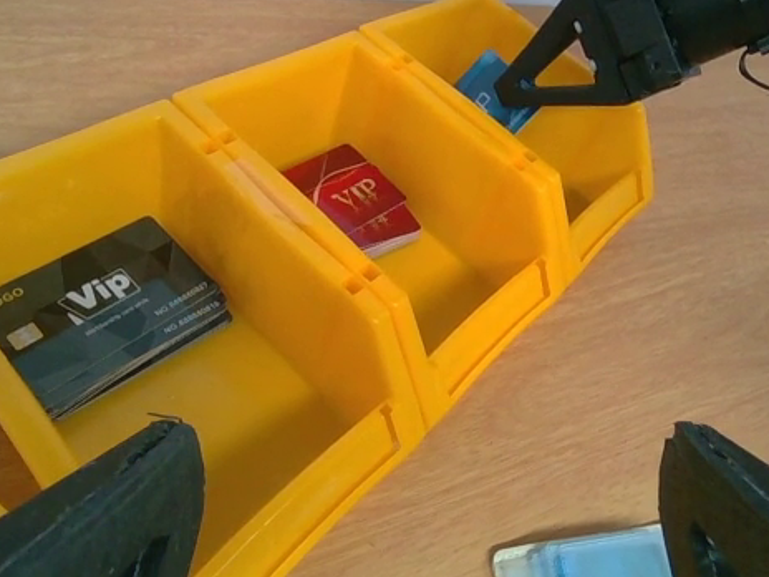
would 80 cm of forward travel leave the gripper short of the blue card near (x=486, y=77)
no
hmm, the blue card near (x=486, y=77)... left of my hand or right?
From what I can see, right.
